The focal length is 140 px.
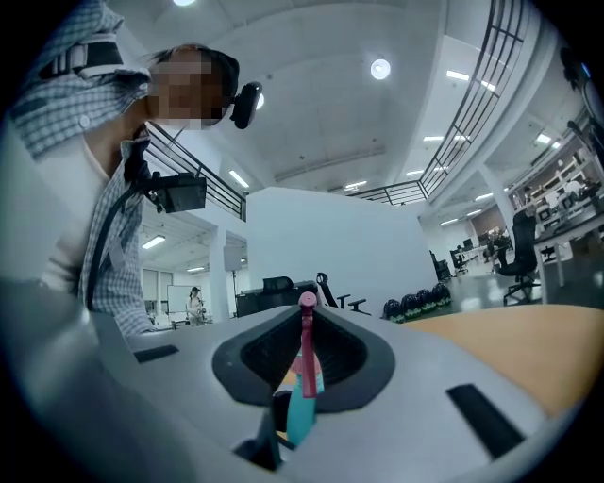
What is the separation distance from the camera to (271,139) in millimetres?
3754

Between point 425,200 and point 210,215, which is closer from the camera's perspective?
point 210,215

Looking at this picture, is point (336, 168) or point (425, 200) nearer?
point (425, 200)

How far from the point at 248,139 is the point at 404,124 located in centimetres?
514.1

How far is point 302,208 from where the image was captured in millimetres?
3044

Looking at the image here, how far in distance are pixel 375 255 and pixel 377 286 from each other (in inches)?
23.09

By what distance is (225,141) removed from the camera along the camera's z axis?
3.04 metres

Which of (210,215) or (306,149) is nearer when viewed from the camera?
(210,215)

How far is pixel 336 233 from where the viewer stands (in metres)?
2.78

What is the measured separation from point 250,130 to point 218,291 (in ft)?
13.54

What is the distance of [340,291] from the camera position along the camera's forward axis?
2442 millimetres

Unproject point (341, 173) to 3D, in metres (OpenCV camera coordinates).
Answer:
(1.504, -2.748, 5.726)

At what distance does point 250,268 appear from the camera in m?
2.85

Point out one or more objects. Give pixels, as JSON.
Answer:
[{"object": "thin pink trigger", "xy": [308, 355]}]

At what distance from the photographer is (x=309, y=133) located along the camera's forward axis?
12.603 feet

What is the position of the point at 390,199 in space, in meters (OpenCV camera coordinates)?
(2.819, -1.254, 4.287)

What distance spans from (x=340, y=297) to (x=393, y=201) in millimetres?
3971

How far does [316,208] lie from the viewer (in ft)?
9.82
